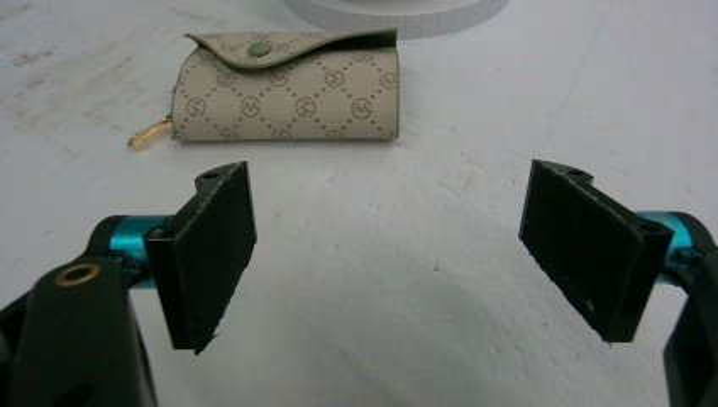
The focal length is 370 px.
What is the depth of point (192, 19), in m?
0.25
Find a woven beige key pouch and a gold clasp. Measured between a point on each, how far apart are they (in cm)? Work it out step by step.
Woven beige key pouch: pixel (273, 85), depth ≈ 15.9 cm
Gold clasp: pixel (143, 138), depth ≈ 17.3 cm
Gap in the image plane ≈ 6.8 cm
Depth gap = 17.3 - 15.9 = 1.4 cm
Straight-line distance = √(gap in the image plane² + depth gap²) = √(6.8² + 1.4²) = 6.9 cm
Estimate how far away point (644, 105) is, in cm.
18.0
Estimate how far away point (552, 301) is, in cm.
12.4
